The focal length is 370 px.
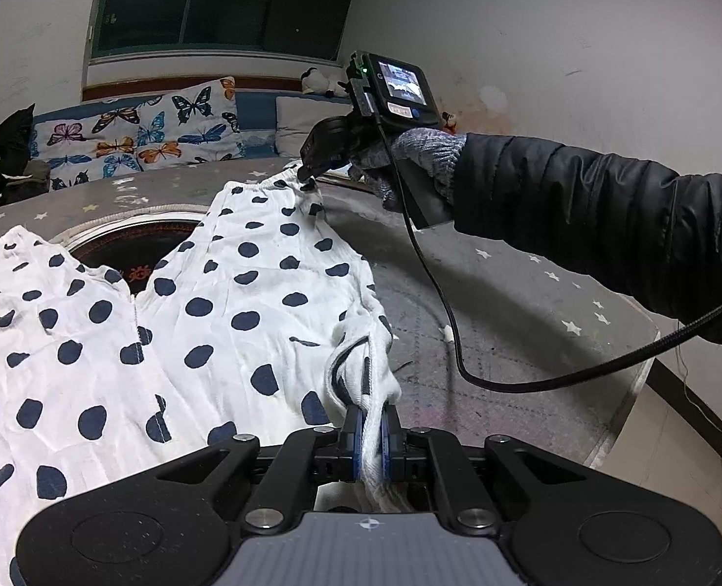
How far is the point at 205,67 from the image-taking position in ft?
6.73

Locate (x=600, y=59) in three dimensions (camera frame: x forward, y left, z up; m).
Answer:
(1.276, -1.197, 1.241)

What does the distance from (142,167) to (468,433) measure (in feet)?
5.94

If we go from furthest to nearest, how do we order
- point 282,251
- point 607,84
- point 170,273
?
point 607,84 → point 282,251 → point 170,273

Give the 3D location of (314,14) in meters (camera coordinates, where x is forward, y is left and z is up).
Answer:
(2.437, 0.412, 2.403)

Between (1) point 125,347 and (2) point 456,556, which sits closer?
(2) point 456,556

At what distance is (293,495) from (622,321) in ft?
1.63

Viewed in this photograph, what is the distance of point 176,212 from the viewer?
409mm

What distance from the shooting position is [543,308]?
0.38 m

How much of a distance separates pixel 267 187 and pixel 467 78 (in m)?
2.04

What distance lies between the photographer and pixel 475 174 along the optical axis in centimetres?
29.0

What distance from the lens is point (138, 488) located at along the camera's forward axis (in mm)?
59

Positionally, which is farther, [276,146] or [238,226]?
[276,146]

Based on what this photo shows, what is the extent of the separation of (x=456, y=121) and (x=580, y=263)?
7.058 ft

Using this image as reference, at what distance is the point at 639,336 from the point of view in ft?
1.25

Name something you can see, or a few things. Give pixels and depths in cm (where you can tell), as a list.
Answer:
- grey star-patterned table cover (506, 295): 38.2 cm
- black cable (456, 346)

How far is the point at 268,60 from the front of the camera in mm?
2321

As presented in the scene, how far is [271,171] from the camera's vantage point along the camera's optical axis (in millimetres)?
597
